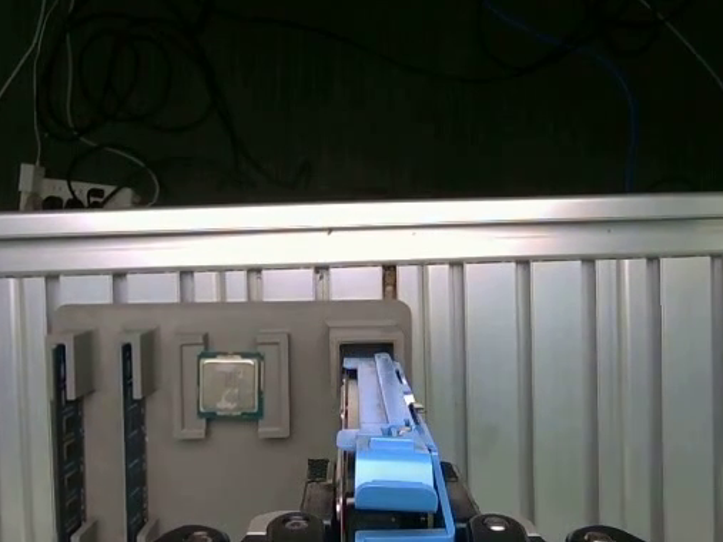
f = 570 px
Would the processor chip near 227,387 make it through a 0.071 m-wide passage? Yes.
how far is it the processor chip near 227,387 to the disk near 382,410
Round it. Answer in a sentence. The distance separating the processor chip near 227,387 and the disk near 382,410 is roughly 0.16 m.
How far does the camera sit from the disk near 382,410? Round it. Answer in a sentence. From the lens, the disk near 382,410 is about 0.18 m away.
